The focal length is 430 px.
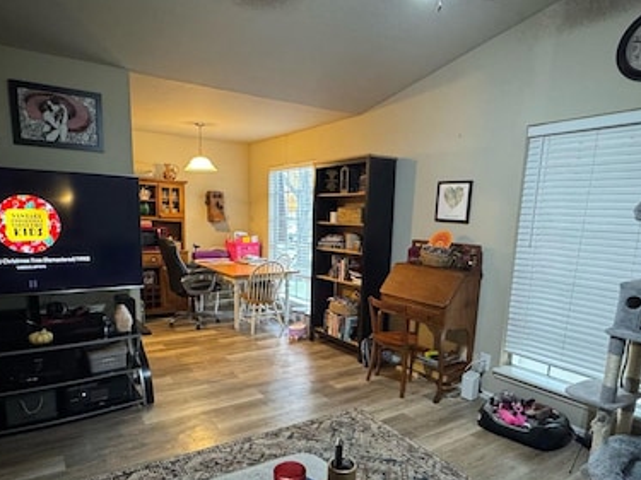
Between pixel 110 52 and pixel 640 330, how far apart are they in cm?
337

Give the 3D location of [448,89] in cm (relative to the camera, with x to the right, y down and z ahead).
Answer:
(96, -110, 352)

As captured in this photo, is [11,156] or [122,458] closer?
[122,458]

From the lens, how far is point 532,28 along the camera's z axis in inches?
118

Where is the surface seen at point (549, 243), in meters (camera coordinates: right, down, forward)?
(1.47, 0.05, 2.89)

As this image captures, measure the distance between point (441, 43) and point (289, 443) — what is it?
2840 millimetres

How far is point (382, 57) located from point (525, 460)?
2.81m

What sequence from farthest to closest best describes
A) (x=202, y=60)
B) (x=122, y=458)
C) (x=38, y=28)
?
(x=202, y=60)
(x=38, y=28)
(x=122, y=458)

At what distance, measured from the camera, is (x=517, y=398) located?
282cm

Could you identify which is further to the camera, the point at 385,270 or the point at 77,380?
the point at 385,270

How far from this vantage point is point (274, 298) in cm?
482

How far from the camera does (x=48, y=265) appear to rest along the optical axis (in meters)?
2.61

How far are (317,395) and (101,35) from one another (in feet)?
8.83

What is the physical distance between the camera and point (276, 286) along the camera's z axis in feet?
15.8

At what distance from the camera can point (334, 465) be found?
3.99ft

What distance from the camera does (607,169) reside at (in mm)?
2656

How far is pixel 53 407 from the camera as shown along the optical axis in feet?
8.13

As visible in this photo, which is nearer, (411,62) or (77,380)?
(77,380)

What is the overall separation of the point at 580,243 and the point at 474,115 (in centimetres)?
118

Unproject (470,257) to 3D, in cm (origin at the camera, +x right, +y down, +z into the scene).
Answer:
(110, 16, 324)

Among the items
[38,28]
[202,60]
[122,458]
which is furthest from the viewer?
[202,60]

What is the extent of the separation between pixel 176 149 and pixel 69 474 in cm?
445

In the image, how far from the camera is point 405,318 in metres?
3.26
